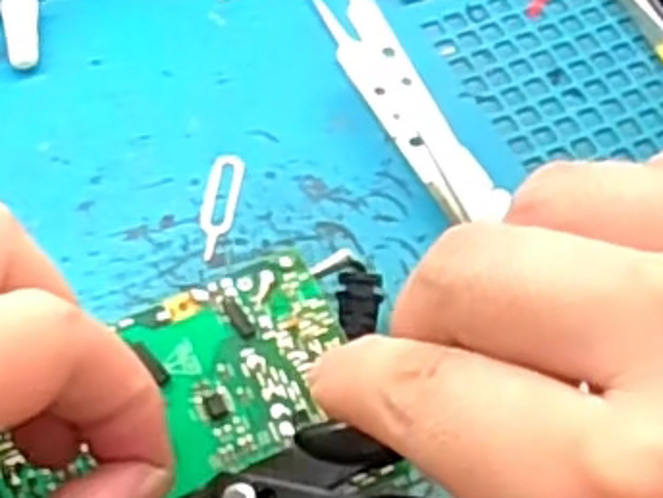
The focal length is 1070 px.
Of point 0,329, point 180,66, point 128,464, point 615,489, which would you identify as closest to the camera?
point 615,489

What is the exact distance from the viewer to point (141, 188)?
11.35 inches

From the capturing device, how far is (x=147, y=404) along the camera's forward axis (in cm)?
19.6

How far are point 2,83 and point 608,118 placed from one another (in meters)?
0.176

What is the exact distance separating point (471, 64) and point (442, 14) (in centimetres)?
2.1

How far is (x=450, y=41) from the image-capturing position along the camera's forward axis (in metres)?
0.325

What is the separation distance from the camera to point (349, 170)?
0.298 m

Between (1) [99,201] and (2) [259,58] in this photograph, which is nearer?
(1) [99,201]

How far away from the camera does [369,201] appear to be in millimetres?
294

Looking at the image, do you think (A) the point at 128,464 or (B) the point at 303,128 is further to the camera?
(B) the point at 303,128

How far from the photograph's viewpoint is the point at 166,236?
0.282 m

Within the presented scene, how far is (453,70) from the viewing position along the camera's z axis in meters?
0.320

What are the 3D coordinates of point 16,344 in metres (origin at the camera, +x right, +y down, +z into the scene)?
(-0.049, 0.015, 0.165)

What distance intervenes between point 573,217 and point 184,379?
9.7cm

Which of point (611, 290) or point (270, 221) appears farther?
point (270, 221)

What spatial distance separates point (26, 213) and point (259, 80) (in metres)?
0.079

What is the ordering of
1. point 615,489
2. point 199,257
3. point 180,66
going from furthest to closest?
point 180,66, point 199,257, point 615,489

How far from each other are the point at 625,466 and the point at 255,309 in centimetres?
11.8

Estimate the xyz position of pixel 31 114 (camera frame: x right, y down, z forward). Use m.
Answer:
(-0.085, -0.038, 0.299)

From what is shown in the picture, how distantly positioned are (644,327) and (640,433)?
1.6cm

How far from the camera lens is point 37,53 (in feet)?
1.002

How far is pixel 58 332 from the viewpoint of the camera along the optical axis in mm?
174

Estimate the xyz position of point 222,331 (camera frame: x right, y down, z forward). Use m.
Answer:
(-0.024, 0.018, 0.237)
